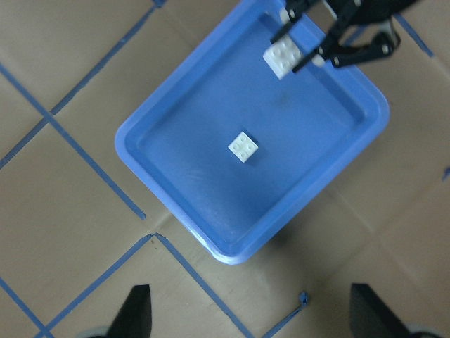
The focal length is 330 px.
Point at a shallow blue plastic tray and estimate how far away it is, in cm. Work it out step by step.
Pixel: (311, 120)
Endpoints: (184, 61), (316, 193)
Span in the image = sqrt((316 - 184)**2 + (193 - 61)**2) = 187 px
Real span ~ 26.8 cm
Depth = focal length * real span / span in the image = 330 * 26.8 / 187 = 47.3 cm
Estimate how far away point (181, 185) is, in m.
0.50
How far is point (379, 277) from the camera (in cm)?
50.0
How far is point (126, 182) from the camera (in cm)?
50.6
